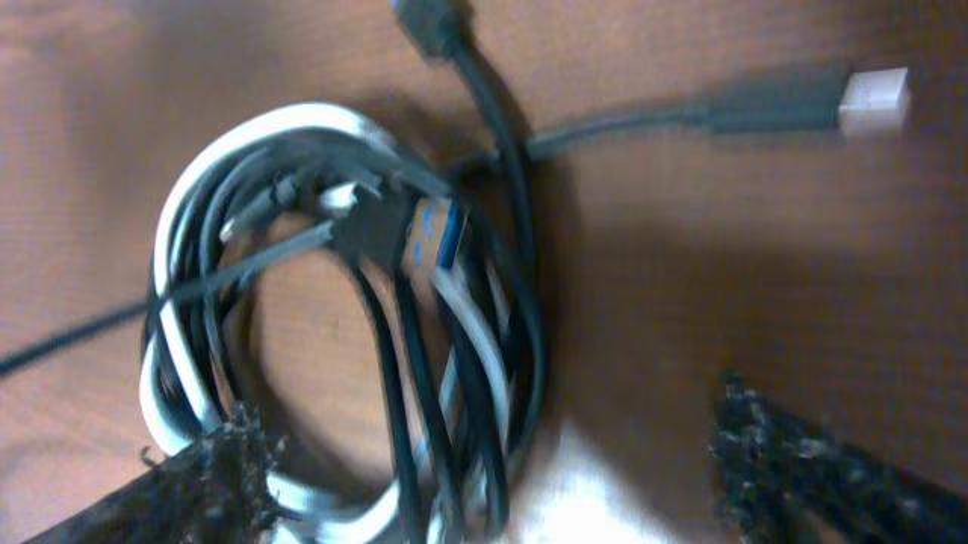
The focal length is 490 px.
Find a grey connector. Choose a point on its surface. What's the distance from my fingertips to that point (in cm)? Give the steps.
Where the fingertips would meet: pixel (478, 449), depth ≈ 9.5 cm
Grey connector: pixel (874, 103), depth ≈ 9.0 cm
Ahead = object depth - fingertip depth = 9.0 - 9.5 = -0.5 cm
Right of the fingertips ≈ 7.3 cm
Down from the fingertips ≈ -6.6 cm
Distance = √(ahead² + right² + down²) = √((-0.5)² + 7.3² + (-6.6)²) = 9.9 cm
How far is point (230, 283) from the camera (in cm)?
15.7
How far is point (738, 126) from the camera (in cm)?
10.0
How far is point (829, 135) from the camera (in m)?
0.093
